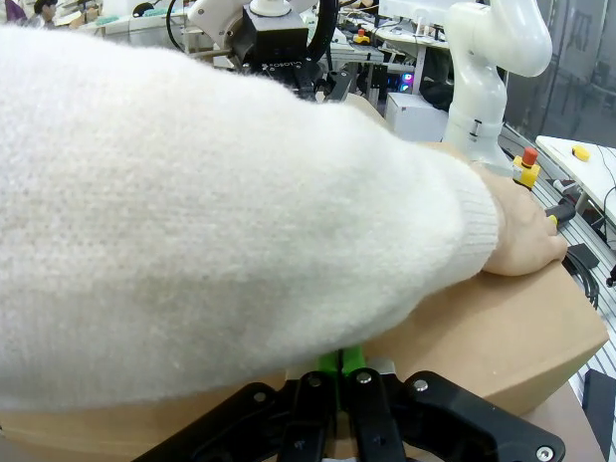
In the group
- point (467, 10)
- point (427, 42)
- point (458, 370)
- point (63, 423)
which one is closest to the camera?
point (458, 370)

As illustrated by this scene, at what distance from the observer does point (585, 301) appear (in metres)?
0.192

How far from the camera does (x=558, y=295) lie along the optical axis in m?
0.196

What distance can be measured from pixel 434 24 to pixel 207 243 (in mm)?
2321

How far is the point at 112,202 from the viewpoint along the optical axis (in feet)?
0.218

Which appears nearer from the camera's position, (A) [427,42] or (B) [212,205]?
(B) [212,205]

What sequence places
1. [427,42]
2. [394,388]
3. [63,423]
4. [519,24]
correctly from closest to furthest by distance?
1. [394,388]
2. [63,423]
3. [519,24]
4. [427,42]

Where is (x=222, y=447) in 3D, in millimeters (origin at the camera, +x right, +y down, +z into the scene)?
(-22, 56, 80)

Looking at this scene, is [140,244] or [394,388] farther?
[394,388]

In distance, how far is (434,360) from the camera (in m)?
0.164

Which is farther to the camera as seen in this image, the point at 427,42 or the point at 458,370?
the point at 427,42

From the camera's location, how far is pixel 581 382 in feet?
1.263

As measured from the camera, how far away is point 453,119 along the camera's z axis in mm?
643

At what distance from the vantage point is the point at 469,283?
203 millimetres

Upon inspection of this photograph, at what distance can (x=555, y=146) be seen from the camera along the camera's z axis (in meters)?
0.843

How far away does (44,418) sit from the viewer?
0.195 meters

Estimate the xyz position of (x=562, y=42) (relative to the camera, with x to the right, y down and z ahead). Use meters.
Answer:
(2.242, -1.702, 2.286)

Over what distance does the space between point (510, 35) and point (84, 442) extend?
725mm

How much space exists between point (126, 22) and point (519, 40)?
291.3 centimetres

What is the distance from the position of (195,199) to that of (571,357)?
212 mm

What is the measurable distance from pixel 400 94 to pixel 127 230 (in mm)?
2160

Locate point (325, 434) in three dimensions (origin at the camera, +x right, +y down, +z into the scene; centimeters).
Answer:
(0.4, 5.1, 8.1)
